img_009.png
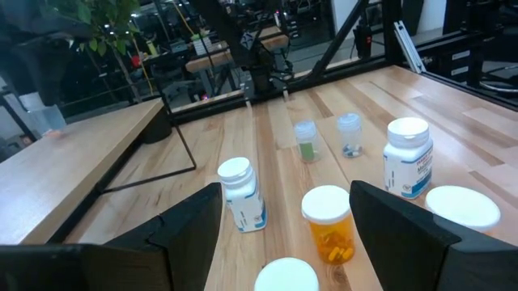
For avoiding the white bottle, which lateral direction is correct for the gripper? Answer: left
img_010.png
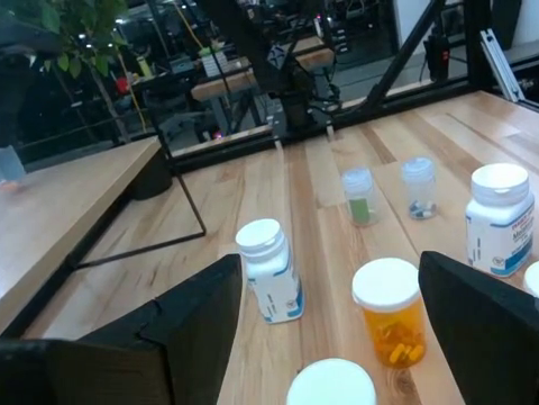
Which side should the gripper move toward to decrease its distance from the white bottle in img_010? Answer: right
